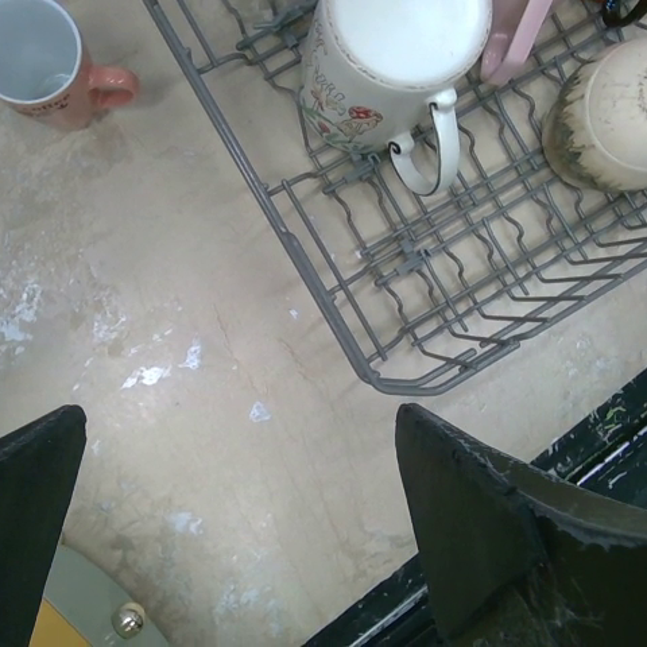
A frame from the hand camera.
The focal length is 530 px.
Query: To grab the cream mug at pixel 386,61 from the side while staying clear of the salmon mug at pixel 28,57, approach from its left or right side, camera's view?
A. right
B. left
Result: A. right
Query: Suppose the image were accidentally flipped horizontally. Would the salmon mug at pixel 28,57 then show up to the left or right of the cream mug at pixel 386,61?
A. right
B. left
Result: A. right
